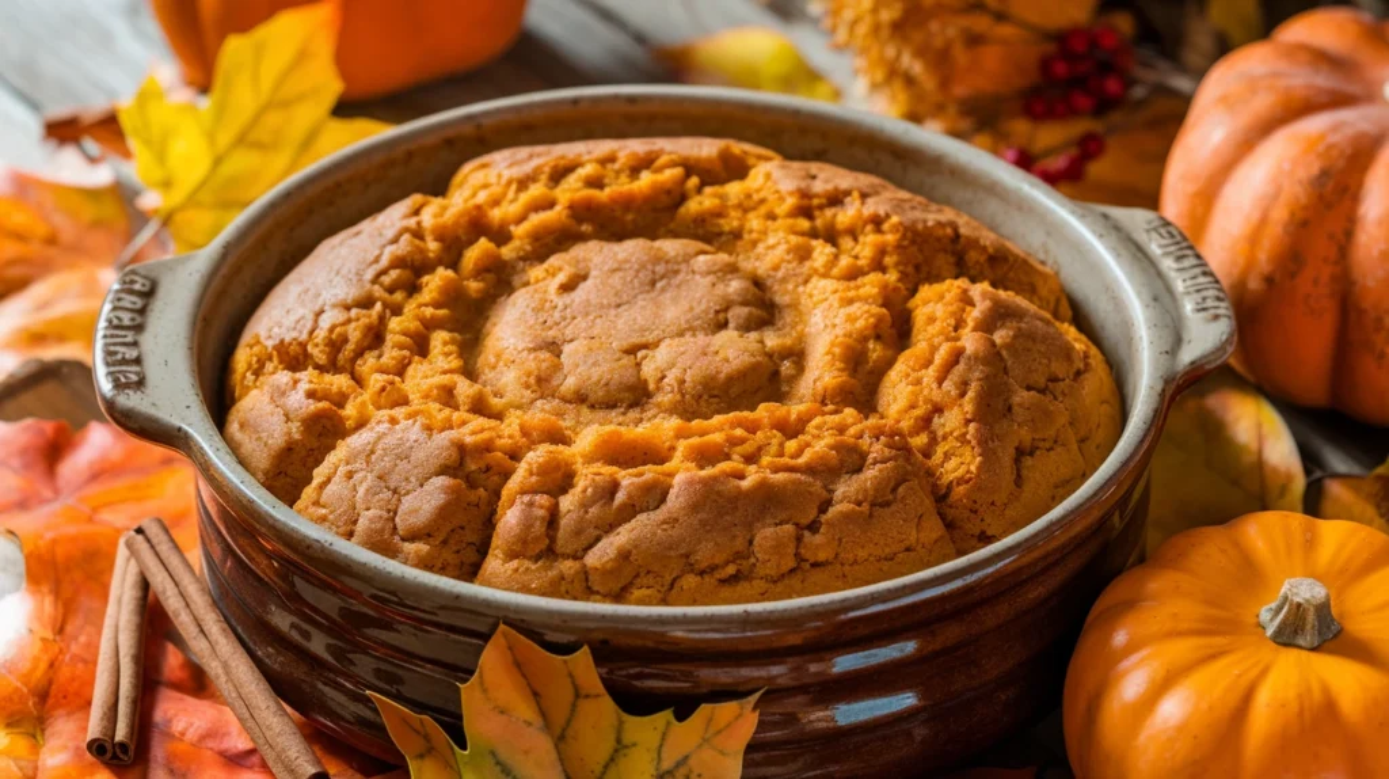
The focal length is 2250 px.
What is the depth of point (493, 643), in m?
0.472
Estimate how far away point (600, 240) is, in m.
0.584
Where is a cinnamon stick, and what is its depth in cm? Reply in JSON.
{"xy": [120, 665], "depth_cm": 54.9}
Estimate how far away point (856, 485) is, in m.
0.507
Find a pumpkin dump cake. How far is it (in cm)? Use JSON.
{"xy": [670, 380], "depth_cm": 53.6}
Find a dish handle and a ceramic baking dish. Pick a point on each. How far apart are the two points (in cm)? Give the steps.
Dish handle: at (151, 350), depth ≈ 54.5 cm
Ceramic baking dish: at (796, 653), depth ≈ 48.0 cm
Gap across the image ≈ 16.7 cm
Depth gap = 54.5 - 48.0 = 6.5 cm
Total distance = sqrt(gap across the image^2 + depth gap^2) = sqrt(16.7^2 + 6.5^2) = 17.9 cm
